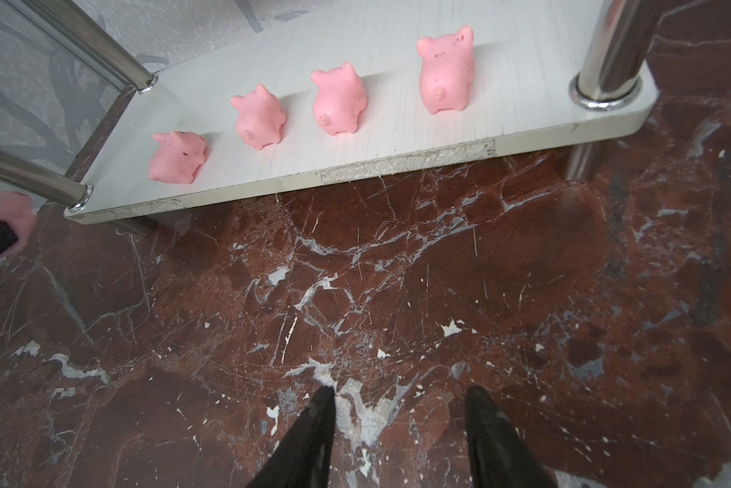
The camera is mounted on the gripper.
tool tip to the small pink pig at pixel (447, 68), distance please
Answer in inches.
6.0 inches.
